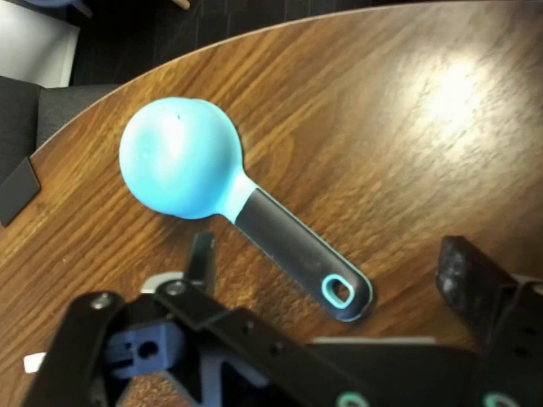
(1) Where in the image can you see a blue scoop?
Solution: (182, 158)
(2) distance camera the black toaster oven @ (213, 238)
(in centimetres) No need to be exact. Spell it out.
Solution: Can't see any black toaster oven
